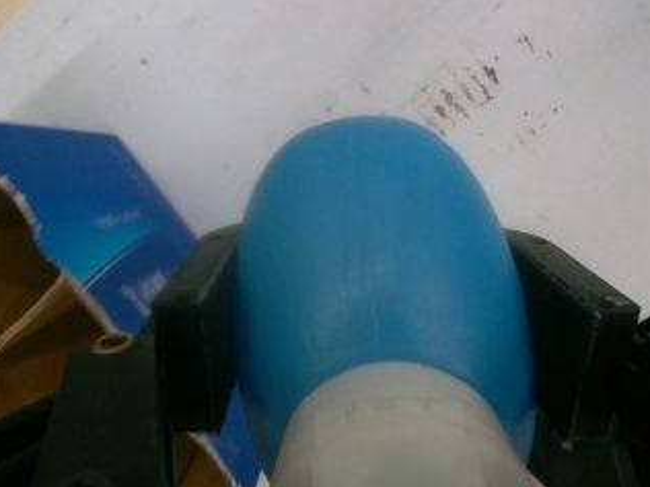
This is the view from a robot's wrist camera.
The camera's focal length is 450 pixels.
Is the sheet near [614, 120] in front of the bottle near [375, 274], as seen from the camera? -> No.
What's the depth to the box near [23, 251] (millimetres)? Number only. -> 337
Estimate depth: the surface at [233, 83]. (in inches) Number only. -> 13.7
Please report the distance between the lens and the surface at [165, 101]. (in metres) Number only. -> 0.356
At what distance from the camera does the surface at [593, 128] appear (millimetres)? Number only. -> 336
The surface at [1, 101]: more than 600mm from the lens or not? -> No.
